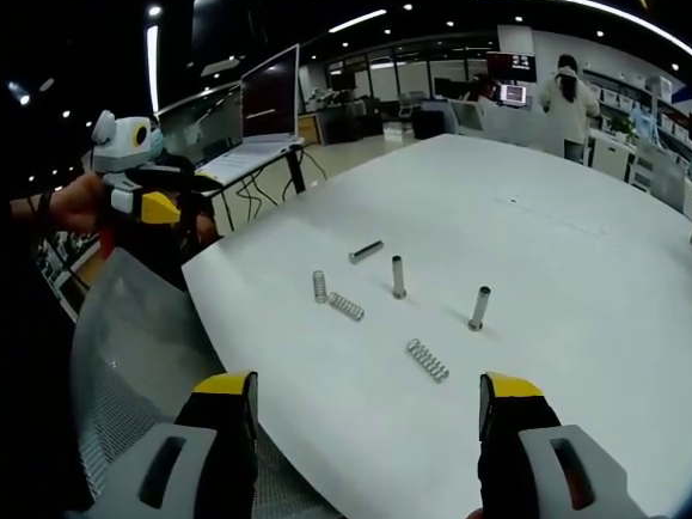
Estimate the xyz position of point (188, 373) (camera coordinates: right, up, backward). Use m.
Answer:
(-0.241, -0.168, -0.299)

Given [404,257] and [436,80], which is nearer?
[404,257]

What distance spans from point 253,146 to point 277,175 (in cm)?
321.3

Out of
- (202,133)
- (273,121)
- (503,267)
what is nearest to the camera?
(503,267)

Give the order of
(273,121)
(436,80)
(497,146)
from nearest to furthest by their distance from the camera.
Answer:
(273,121)
(497,146)
(436,80)

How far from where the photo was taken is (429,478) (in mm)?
140

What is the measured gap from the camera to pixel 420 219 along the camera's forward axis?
451mm

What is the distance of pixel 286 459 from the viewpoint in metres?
0.18

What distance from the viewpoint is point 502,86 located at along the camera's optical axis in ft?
7.09

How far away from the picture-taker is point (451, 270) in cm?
33.0

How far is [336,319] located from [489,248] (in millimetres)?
257

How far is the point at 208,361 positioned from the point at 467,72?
251.71 inches

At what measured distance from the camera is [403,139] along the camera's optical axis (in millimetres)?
4242

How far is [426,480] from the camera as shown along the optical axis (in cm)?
14.0

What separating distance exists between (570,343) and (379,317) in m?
0.24

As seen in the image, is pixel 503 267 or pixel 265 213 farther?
pixel 265 213

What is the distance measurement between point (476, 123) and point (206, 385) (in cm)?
240.5

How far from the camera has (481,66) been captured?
3712 mm

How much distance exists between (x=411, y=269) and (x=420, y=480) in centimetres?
26.7

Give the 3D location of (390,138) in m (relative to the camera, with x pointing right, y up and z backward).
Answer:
(0.824, 2.359, -4.461)

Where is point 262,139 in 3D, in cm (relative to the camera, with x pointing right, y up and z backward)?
(-24.2, 34.2, -63.8)

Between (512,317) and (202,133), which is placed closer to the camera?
(512,317)

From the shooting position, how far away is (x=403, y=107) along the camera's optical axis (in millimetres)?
4586
